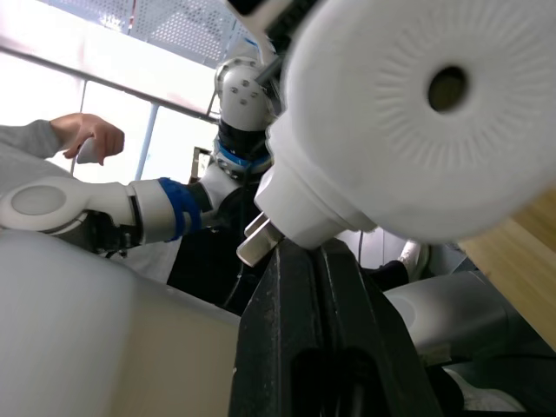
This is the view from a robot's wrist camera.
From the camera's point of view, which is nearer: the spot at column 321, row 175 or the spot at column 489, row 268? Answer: spot at column 321, row 175
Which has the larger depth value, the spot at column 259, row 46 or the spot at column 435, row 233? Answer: spot at column 259, row 46
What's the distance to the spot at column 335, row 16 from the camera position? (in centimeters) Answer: 5.3
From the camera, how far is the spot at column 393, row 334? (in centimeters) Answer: 6.3
